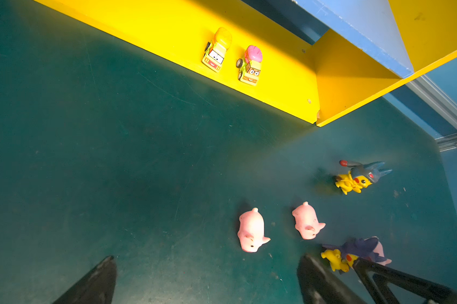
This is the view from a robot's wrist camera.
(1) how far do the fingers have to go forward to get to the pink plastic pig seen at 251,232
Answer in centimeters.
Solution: about 9.2 cm
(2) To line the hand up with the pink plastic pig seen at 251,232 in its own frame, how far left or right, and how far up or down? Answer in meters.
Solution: right 0.052 m and down 0.085 m
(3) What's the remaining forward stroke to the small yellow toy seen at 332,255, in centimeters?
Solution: about 11.1 cm
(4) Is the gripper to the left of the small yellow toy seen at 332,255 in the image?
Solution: yep
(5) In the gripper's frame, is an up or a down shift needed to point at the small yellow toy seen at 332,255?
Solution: down
